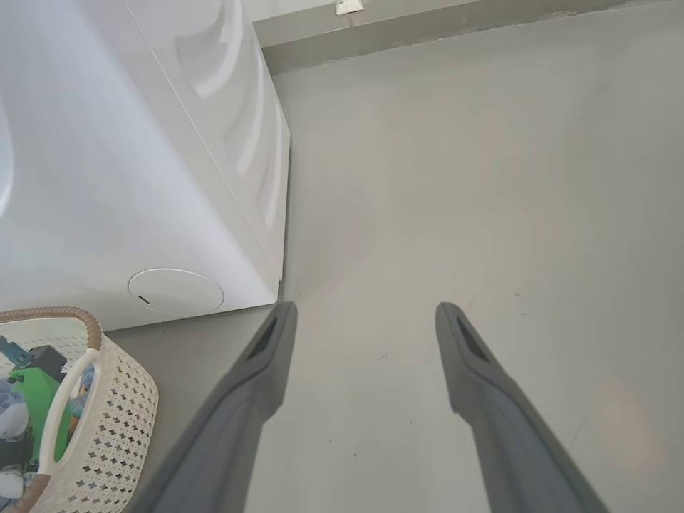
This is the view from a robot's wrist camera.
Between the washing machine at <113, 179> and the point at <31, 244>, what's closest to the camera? washing machine at <113, 179>
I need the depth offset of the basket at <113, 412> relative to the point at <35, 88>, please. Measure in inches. 4.4
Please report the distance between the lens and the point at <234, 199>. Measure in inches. 14.2
